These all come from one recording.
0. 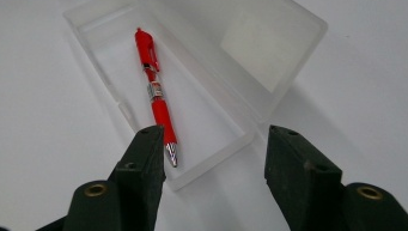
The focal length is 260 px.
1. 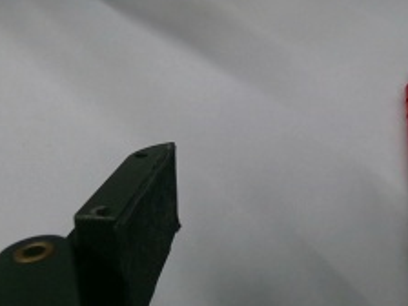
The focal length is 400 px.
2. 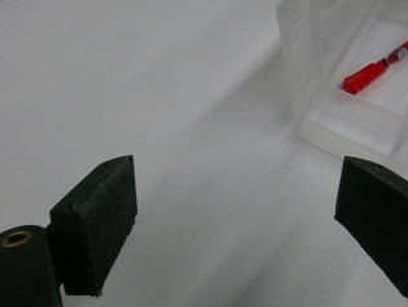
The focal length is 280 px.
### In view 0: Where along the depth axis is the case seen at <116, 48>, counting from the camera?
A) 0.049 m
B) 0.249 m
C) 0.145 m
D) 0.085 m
B

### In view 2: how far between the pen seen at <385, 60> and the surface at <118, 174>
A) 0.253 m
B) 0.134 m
A

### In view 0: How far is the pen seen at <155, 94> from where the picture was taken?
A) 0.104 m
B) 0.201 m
B

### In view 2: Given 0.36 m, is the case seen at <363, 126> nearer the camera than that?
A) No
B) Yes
B

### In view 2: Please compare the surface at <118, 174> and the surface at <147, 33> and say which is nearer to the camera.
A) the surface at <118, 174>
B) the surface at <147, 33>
A

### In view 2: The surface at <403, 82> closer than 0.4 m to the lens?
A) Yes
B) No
A

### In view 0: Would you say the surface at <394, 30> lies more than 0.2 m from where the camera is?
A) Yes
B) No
A

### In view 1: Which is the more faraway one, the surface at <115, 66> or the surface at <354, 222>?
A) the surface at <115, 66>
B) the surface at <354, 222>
A

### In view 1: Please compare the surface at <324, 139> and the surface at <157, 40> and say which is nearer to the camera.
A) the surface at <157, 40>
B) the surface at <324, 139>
B

